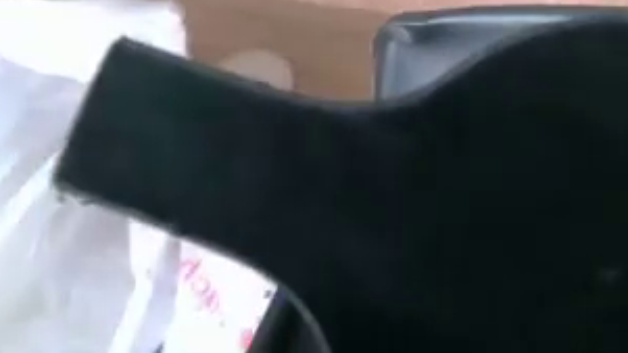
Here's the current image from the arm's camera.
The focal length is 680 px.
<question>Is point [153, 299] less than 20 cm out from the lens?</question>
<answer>No.</answer>
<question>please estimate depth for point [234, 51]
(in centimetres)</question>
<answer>I'd estimate 48.9 cm.</answer>
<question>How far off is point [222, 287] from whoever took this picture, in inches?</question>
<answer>That's 14.6 in.</answer>
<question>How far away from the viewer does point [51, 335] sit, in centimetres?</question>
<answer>I'd estimate 38.5 cm.</answer>
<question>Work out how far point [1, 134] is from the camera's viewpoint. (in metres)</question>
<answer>Looks like 0.335 m.</answer>
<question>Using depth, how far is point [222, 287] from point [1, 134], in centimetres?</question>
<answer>It's about 12.4 cm.</answer>
